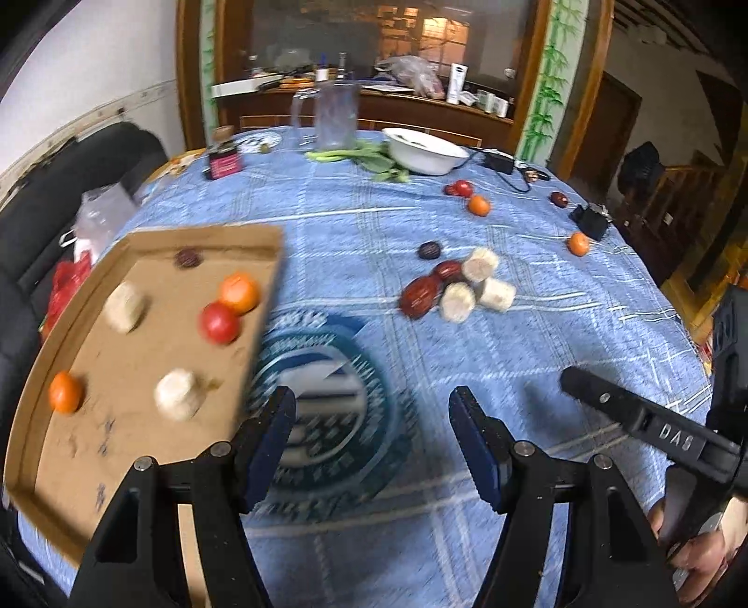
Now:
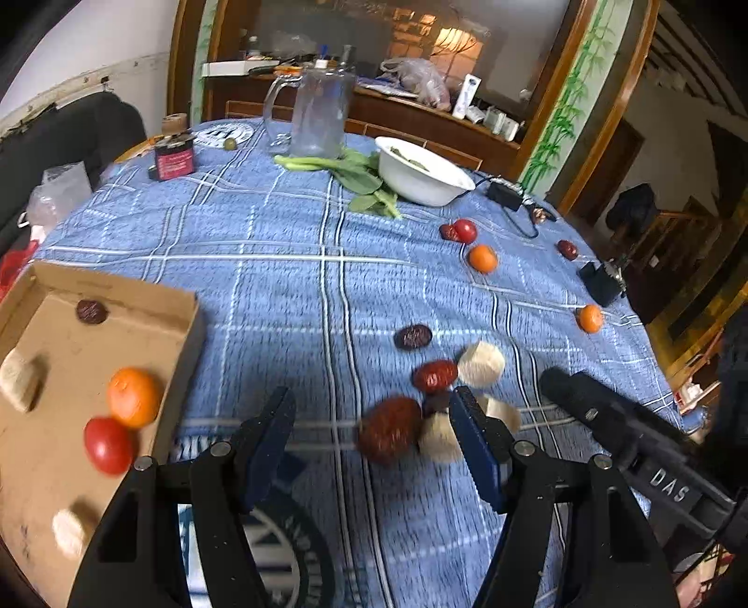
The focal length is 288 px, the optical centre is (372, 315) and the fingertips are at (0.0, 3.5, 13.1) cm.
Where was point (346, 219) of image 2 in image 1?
[371, 186]
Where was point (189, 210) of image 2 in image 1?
[253, 192]
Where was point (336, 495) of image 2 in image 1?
[389, 341]
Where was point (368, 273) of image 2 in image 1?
[393, 217]
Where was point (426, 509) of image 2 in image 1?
[454, 349]
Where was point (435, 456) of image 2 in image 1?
[456, 315]
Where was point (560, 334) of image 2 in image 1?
[548, 251]
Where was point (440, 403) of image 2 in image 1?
[452, 281]
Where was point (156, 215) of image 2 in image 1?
[226, 198]
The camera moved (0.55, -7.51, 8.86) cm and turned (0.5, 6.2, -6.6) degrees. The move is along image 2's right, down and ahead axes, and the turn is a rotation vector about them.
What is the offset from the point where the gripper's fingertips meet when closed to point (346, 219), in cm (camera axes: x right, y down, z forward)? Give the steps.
Match in image 1: (371, 186)
Lens distortion: too large to triangulate
Depth by eye ≈ 27.2 cm
Right of the camera ≈ -2.6 cm
Down from the camera ≈ -9.4 cm
From the fingertips = (right, down, depth) − fingertips = (-2.6, -9.4, 27.2) − (0.0, 3.5, 13.1) = (-2.6, -12.9, 14.1) cm
If I closed now, would that point be between the fingertips? no
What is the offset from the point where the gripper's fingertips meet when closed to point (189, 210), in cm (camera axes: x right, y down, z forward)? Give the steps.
Match in image 1: (253, 192)
Lens distortion: too large to triangulate
Depth by eye ≈ 22.7 cm
Right of the camera ≈ -18.0 cm
Down from the camera ≈ -10.3 cm
From the fingertips = (right, down, depth) − fingertips = (-18.0, -10.3, 22.7) − (0.0, 3.5, 13.1) = (-18.0, -13.8, 9.6) cm
If I closed now, would that point be between the fingertips? no
